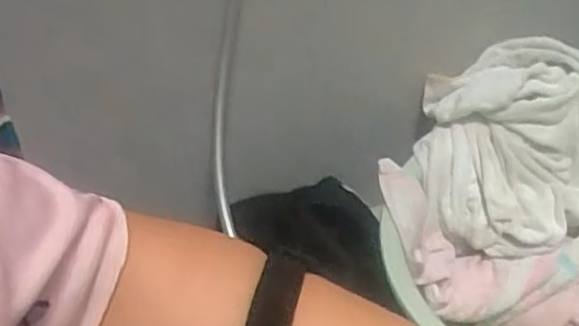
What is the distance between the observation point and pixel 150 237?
323mm

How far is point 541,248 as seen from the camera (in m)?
0.84

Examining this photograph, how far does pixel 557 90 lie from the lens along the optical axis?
0.87 m

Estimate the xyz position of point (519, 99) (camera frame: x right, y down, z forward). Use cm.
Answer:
(30.2, -8.4, 86.1)

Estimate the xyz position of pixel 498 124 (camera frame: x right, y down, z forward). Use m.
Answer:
(0.280, -0.052, 0.882)

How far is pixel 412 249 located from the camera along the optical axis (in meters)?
0.82

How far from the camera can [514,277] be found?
2.773 ft

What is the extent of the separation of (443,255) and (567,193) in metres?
0.20

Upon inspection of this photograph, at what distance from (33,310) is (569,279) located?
2.308 feet

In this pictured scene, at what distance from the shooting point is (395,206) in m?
0.82

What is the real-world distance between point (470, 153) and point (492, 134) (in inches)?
1.87

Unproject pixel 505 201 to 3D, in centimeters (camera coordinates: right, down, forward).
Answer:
(28.7, 5.1, 87.2)

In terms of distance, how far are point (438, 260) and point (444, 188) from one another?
0.10 m

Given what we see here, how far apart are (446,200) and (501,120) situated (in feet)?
0.43

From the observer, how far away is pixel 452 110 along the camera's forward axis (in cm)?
88.7

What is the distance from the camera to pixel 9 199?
275mm

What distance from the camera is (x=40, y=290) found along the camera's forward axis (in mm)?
284
